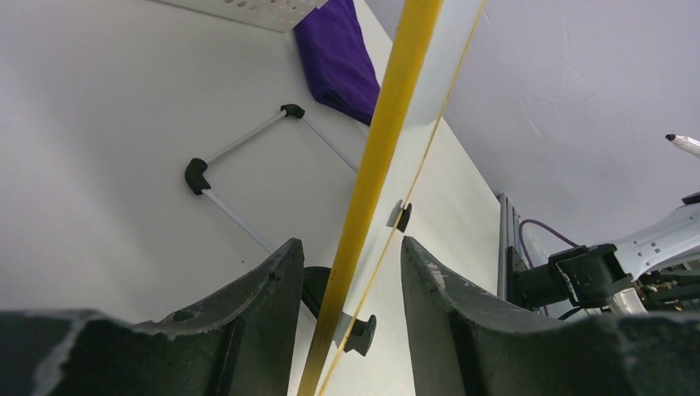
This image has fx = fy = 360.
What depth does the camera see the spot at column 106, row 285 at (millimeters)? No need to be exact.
It's about 169 mm away.
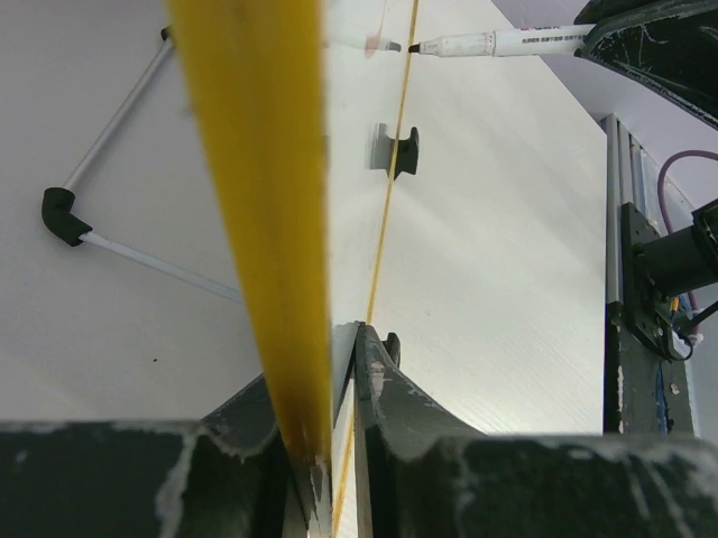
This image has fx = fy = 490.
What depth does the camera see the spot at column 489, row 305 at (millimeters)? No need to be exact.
It's about 348 mm away.
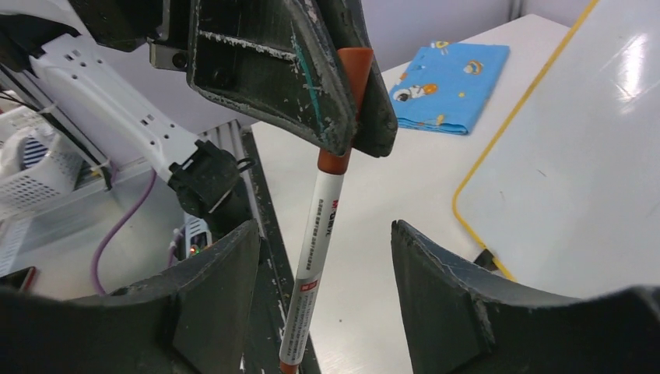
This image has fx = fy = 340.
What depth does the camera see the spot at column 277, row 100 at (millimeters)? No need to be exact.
It's about 121 mm away.
